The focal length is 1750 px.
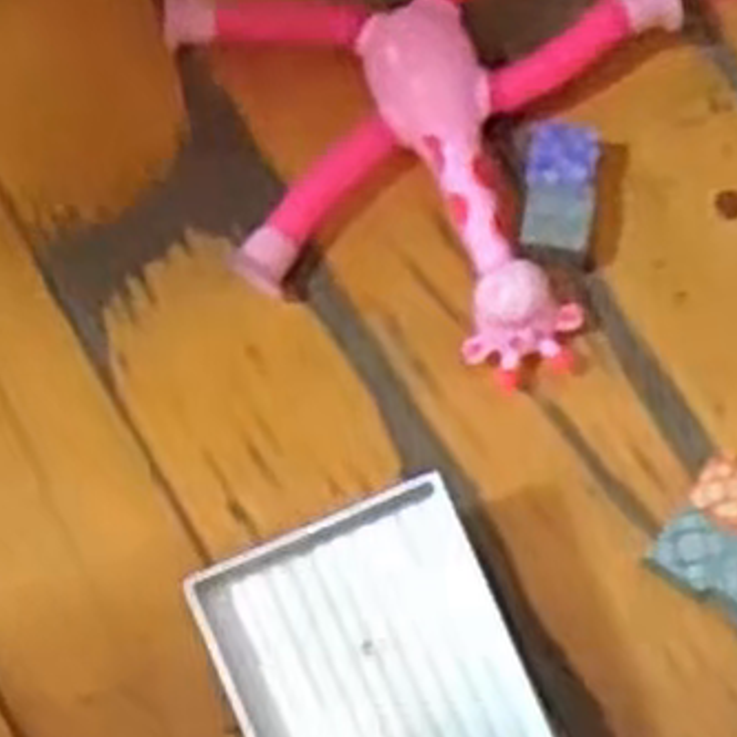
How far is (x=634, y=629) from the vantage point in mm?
527

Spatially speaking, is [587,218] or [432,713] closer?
[432,713]

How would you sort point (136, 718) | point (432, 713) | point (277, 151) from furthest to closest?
point (277, 151) → point (136, 718) → point (432, 713)

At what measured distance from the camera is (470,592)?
0.473m

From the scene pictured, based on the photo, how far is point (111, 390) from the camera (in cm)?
56.3

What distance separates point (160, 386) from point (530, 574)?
133mm

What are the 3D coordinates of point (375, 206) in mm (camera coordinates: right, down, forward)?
(2, -52, 577)

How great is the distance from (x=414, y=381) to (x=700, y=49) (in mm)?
149

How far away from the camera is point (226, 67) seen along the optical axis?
593 millimetres

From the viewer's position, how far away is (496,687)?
469 mm

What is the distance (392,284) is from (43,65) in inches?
5.47

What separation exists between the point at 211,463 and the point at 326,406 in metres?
0.041

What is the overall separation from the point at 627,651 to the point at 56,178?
0.241 meters

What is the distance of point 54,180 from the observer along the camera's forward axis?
586mm

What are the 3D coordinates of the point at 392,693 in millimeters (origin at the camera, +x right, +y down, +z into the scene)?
(7, 89, 476)

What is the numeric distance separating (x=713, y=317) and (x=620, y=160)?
0.061 meters

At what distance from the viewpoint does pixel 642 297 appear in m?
0.564

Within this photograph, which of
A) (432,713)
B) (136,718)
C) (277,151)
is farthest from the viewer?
(277,151)

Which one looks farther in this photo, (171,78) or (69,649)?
(171,78)

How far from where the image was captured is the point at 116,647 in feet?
1.751

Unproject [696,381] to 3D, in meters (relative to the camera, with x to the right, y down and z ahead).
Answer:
(0.105, 0.004, 0.557)

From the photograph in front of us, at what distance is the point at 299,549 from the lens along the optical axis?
476 millimetres
